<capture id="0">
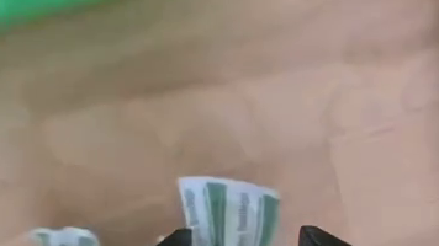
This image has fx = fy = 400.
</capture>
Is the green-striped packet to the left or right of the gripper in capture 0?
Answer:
left
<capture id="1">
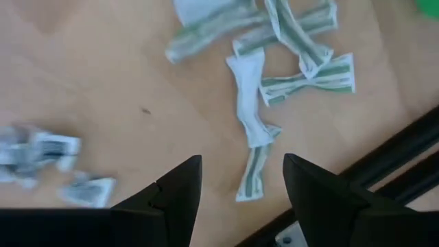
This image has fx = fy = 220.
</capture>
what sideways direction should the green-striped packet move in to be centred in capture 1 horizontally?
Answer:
left
